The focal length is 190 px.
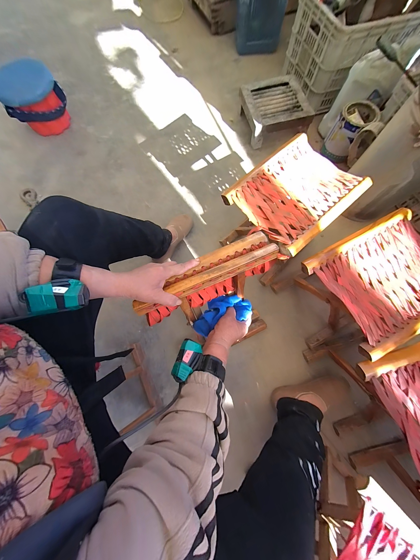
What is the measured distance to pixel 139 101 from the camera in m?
1.052

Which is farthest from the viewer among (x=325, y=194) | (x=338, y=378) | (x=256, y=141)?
(x=256, y=141)

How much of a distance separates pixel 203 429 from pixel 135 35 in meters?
1.993

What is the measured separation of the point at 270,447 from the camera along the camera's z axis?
1.457 ft

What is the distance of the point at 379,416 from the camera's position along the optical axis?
0.586m

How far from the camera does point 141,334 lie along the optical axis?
703 mm

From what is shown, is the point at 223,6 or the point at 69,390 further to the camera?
the point at 223,6

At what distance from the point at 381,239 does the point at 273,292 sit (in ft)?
1.155

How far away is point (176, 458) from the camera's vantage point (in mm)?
243

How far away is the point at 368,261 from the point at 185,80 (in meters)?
1.282

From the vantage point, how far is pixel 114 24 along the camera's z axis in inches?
48.68

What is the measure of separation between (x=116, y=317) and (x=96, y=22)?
1984 millimetres

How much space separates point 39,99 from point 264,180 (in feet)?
3.677

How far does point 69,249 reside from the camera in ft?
1.114

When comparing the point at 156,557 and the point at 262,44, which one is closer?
the point at 156,557

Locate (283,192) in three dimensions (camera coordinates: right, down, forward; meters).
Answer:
(0.193, -0.231, 0.500)

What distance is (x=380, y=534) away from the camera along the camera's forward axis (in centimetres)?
32.3

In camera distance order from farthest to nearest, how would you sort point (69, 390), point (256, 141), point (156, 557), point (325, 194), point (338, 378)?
1. point (256, 141)
2. point (338, 378)
3. point (325, 194)
4. point (69, 390)
5. point (156, 557)

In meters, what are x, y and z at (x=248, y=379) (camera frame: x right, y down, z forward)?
(0.133, 0.347, 0.659)

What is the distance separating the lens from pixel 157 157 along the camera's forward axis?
90.0 cm

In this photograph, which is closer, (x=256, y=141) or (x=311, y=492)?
(x=311, y=492)

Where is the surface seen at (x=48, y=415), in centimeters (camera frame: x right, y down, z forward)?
(-16.1, 13.5, 18.8)

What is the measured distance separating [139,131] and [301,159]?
85.7 centimetres
